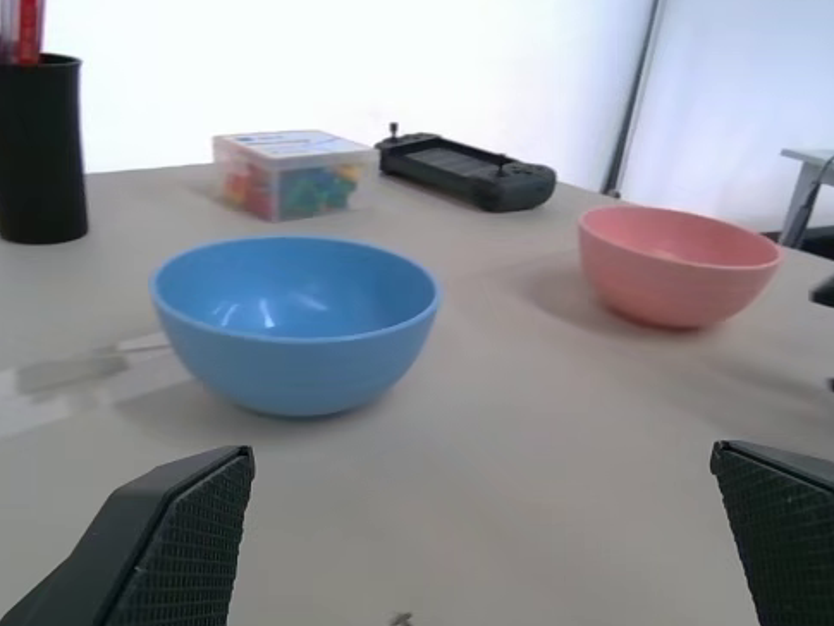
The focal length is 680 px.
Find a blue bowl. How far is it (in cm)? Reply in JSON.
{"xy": [294, 320], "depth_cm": 38.9}
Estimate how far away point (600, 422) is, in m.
0.352
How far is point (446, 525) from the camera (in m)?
0.272
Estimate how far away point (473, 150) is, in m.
0.759
